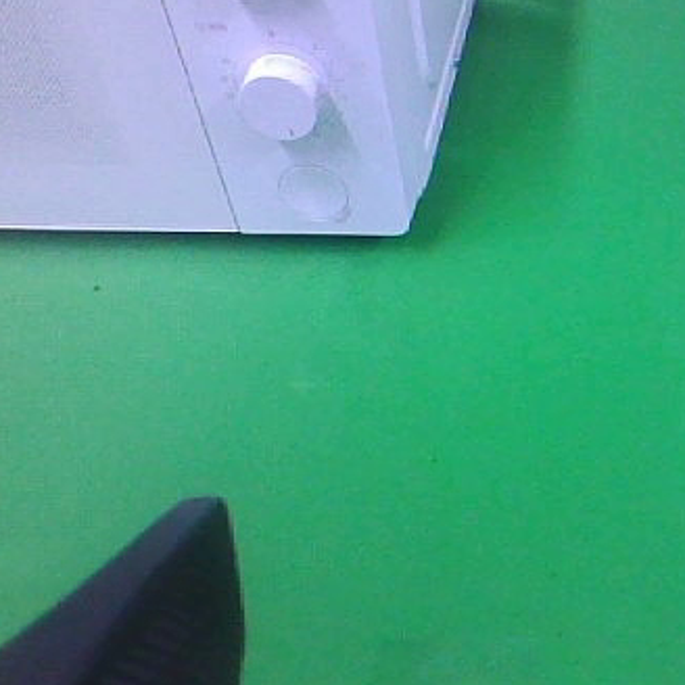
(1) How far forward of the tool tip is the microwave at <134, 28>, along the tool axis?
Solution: 38.2 centimeters in the pointing direction.
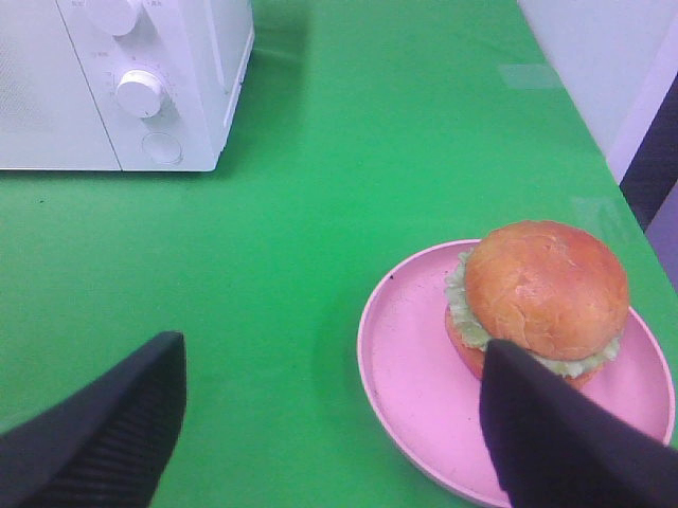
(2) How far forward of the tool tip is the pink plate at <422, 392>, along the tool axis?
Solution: 20.5 centimeters in the pointing direction.
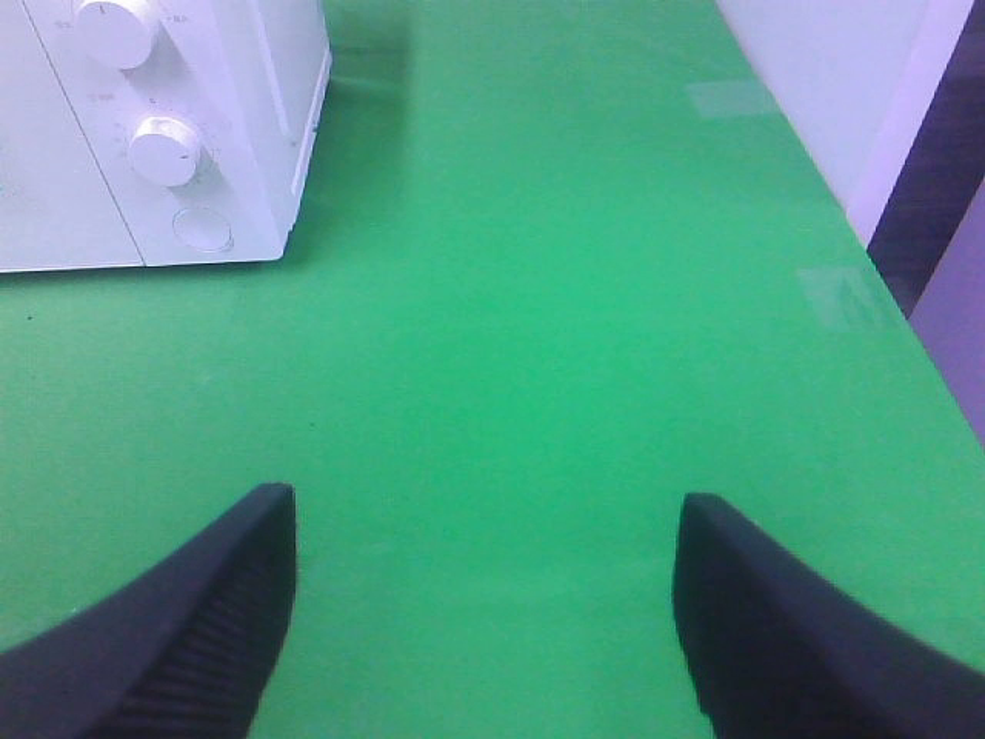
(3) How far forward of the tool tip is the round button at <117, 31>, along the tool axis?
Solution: 31.7 centimeters in the pointing direction.
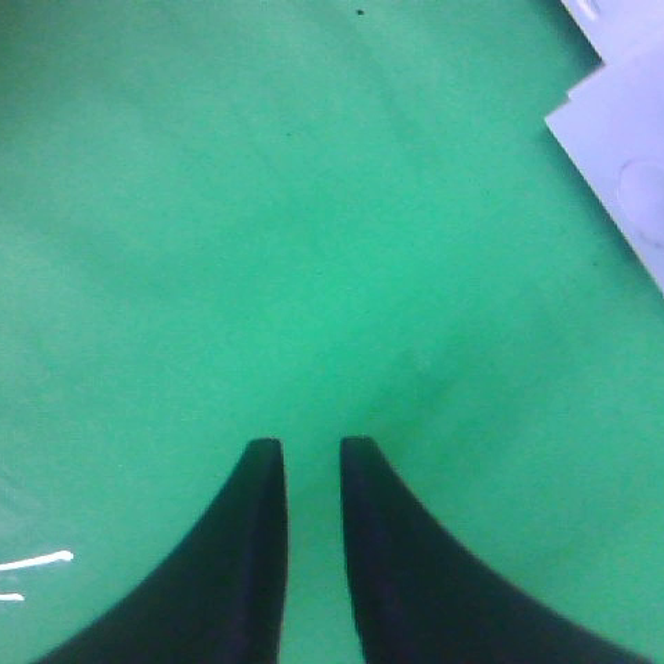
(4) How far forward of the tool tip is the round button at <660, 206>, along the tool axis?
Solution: 12.0 centimeters in the pointing direction.
